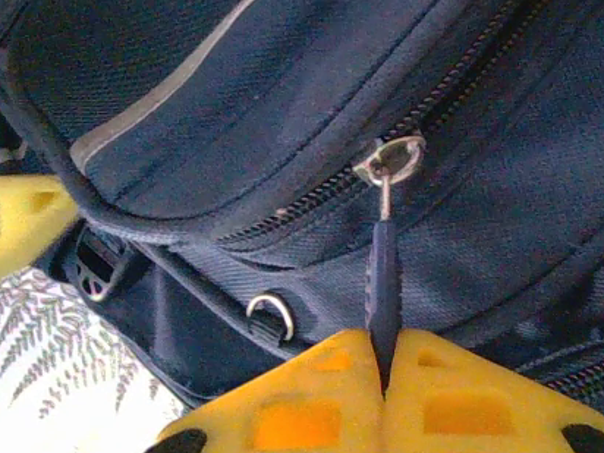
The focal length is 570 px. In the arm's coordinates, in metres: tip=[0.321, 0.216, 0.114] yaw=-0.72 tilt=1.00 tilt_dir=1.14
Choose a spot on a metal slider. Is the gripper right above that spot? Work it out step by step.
Metal slider: pixel (389, 157)
Where the gripper would land: (517, 404)
Offset right in the picture ≈ 0.002 m
Offset up in the picture ≈ 0.037 m
Picture right, in the arm's axes = (cos(yaw), sin(yaw)) = (cos(-0.72), sin(-0.72)) = (0.752, -0.659)
Picture up, in the arm's axes = (-sin(yaw), cos(yaw)) = (0.659, 0.752)
Move = offset right × picture right + offset up × picture up = 0.002 × (0.752, -0.659) + 0.037 × (0.659, 0.752) = (0.026, 0.027) m
New position = tip + move = (0.321, 0.216) + (0.026, 0.027) = (0.347, 0.243) m
Distance to move = √(0.026² + 0.027²) = 0.037 m
Lined up (within 0.02 m)? 0.037 ≥ 0.02, so no
